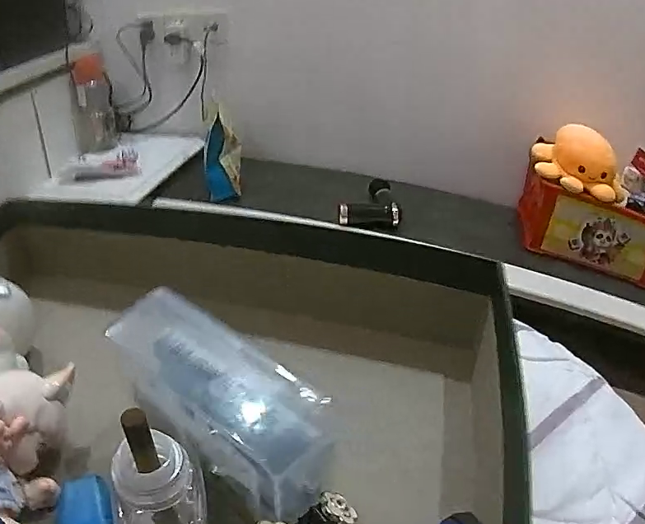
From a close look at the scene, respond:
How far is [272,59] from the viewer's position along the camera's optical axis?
1162 mm

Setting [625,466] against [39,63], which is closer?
[625,466]

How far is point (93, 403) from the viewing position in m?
0.21

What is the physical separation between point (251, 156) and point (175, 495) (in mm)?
1228

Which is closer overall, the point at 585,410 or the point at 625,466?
the point at 625,466

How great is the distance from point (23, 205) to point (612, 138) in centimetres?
121.6

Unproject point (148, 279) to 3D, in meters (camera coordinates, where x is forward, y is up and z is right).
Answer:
(0.274, -0.008, -0.097)

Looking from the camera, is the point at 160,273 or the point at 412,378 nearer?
the point at 412,378

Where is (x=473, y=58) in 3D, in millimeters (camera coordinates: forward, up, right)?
(1063, 470, 355)

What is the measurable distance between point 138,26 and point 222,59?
0.793 feet

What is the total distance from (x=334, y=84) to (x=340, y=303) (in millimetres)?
1009

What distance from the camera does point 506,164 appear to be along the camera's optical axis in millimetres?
1167

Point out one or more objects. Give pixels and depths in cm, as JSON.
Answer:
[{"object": "dark stopper", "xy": [140, 441], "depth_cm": 12.1}, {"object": "blue dress", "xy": [6, 444], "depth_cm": 14.6}, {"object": "translucent plastic case", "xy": [228, 386], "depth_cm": 14.7}, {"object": "pink-sided storage box", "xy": [508, 337], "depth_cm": 19.7}]

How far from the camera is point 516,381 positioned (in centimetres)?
17.4

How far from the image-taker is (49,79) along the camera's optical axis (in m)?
1.05

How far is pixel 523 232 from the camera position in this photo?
3.582ft

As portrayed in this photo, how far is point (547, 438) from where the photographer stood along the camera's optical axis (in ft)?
0.72

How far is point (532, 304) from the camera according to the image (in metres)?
0.91
